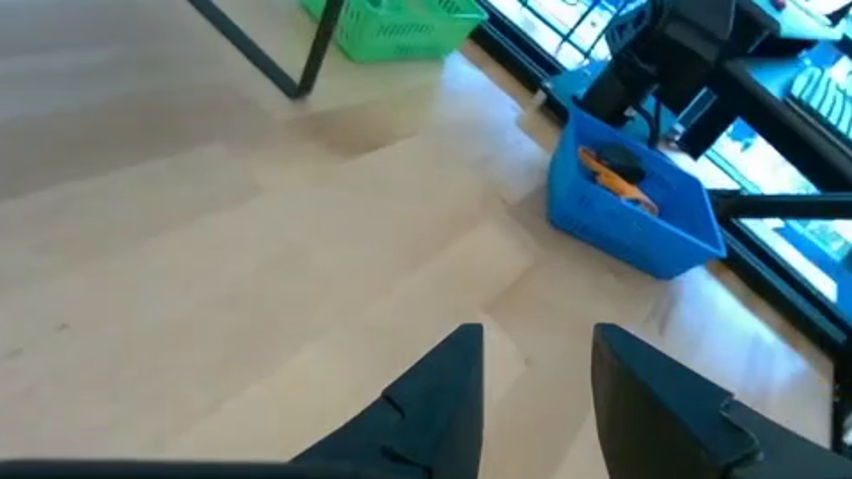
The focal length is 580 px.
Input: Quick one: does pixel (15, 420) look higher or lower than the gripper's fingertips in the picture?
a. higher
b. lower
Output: b
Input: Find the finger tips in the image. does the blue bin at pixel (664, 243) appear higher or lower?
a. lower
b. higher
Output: b
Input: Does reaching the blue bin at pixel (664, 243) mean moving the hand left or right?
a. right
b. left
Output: a
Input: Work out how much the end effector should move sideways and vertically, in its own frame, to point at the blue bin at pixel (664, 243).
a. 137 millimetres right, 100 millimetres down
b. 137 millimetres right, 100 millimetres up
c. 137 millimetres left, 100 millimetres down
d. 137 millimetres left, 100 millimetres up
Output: a
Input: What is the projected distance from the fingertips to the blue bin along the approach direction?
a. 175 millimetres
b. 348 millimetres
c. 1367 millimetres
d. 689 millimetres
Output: b
